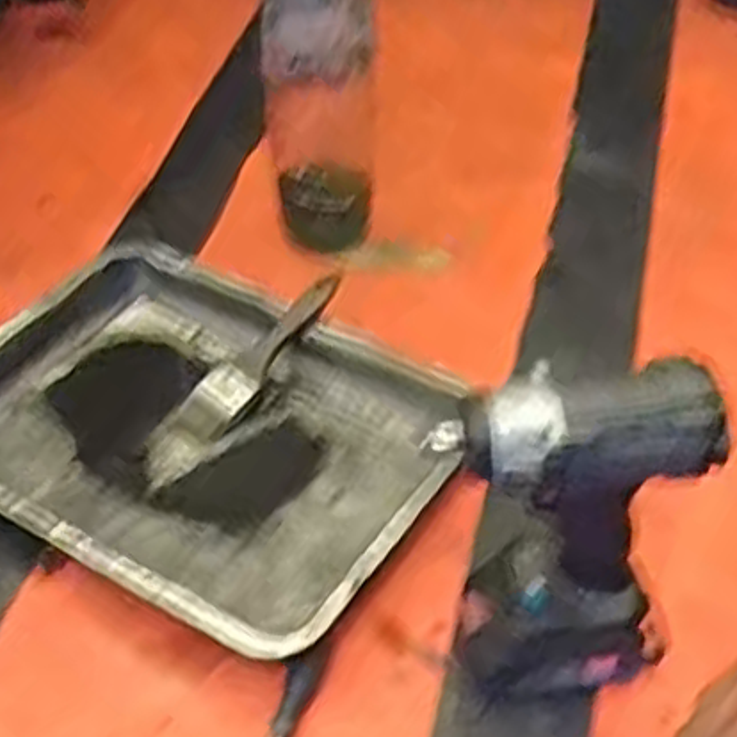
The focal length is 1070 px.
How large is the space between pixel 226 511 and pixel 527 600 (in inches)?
10.23

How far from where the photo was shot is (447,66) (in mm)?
1494

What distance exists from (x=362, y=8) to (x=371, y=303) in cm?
25.3

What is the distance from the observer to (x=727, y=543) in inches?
32.12

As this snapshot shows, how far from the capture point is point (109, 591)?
0.74 meters

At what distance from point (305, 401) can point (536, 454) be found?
15.04 inches

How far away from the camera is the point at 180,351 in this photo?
0.95m

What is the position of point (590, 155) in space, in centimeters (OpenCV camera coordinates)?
(23.9, -22.8, 117.3)

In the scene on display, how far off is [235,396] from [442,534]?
0.22m

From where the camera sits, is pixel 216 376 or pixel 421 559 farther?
pixel 216 376

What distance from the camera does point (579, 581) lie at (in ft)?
2.13

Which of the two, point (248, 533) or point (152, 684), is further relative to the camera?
point (248, 533)

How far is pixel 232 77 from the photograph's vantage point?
1191 millimetres

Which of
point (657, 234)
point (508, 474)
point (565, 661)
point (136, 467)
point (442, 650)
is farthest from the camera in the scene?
point (657, 234)

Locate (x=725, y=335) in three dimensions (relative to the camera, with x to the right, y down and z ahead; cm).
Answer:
(32.4, -2.9, 97.3)

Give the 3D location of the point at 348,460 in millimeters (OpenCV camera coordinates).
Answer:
(-16, 74, 852)

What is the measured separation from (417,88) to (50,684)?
38.00 inches

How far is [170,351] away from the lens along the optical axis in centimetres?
94.5

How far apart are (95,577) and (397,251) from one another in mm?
446

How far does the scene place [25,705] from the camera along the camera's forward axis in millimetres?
693

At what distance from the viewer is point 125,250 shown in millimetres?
1006

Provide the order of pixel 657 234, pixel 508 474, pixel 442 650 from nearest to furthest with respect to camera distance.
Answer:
pixel 508 474 < pixel 442 650 < pixel 657 234

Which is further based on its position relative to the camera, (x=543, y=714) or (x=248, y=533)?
(x=248, y=533)
